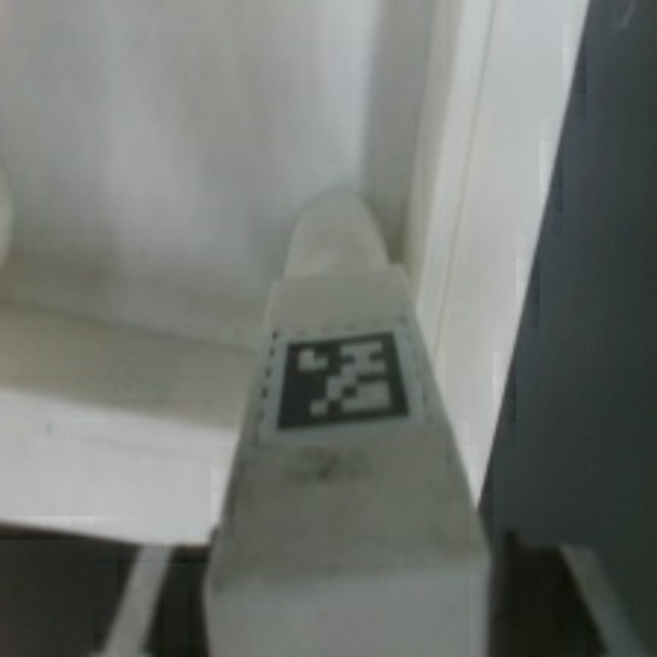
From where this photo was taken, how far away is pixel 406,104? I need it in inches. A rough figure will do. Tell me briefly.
Looking through the camera, pixel 406,104 is about 5 inches away.

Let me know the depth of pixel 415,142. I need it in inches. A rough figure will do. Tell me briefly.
The camera is separated from pixel 415,142 by 5 inches.

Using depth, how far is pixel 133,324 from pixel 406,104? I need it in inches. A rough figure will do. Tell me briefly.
Straight-line distance, pixel 133,324 to pixel 406,104: 4 inches.

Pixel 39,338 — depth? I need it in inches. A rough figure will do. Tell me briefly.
The distance from the camera to pixel 39,338 is 5 inches.

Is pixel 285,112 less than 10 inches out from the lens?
Yep.

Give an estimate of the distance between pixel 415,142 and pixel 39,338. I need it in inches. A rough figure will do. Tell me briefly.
The real-world distance between pixel 415,142 and pixel 39,338 is approximately 4 inches.

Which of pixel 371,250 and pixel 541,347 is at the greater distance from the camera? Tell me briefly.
Measured from the camera, the farther of pixel 371,250 and pixel 541,347 is pixel 541,347.

